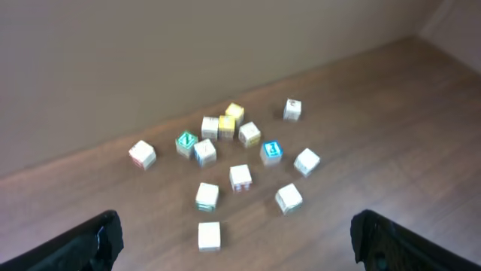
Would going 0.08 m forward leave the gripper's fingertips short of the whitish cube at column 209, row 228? yes
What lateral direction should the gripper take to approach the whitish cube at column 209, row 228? left
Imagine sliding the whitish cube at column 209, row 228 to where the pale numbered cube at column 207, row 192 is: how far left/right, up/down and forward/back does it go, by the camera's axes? left 0.006 m / up 0.045 m / forward 0.032 m
